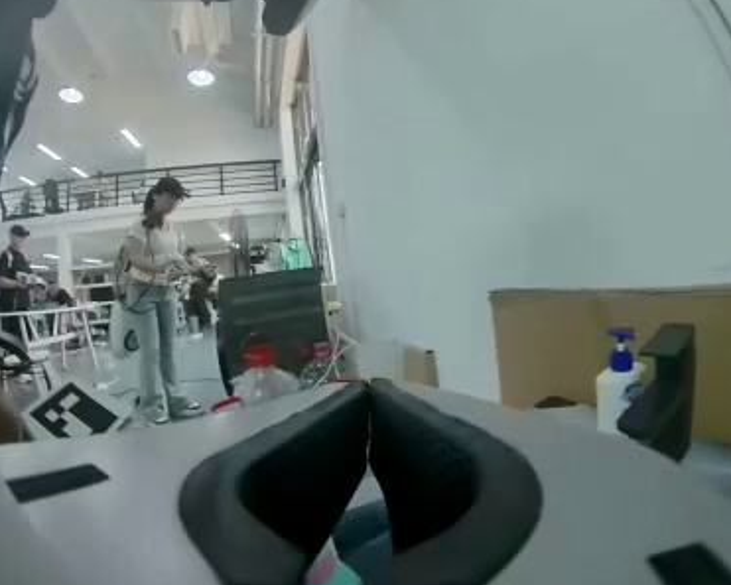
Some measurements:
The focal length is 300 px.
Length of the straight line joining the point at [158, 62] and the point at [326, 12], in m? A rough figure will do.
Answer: approx. 4.5 m
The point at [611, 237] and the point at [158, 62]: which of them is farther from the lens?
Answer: the point at [158, 62]
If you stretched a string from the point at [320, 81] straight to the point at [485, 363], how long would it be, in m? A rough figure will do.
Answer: approx. 2.6 m
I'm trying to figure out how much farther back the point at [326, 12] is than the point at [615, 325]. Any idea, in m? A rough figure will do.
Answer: approx. 1.3 m
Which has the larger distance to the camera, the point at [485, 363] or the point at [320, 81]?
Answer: the point at [320, 81]
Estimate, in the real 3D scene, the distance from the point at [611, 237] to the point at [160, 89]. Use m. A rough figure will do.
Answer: approx. 7.0 m
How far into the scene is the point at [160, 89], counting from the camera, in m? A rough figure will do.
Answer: approx. 4.3 m
